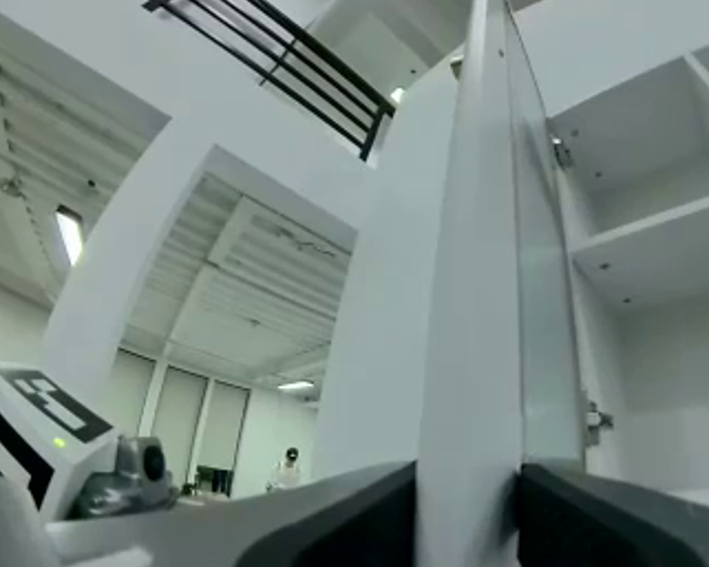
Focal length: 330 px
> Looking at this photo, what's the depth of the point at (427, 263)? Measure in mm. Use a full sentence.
Looking through the camera, the point at (427, 263) is about 1058mm away.
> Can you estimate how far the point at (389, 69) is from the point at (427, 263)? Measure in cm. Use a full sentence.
A straight line from the point at (427, 263) to the point at (389, 69) would be 427.7cm long.
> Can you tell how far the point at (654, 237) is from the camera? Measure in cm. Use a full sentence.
The point at (654, 237) appears at a camera distance of 28.3cm.
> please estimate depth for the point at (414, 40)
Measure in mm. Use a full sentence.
The distance between the lens and the point at (414, 40) is 2857mm.
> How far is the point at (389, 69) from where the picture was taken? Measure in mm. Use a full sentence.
The range from the camera to the point at (389, 69) is 4237mm.
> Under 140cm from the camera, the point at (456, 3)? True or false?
False.
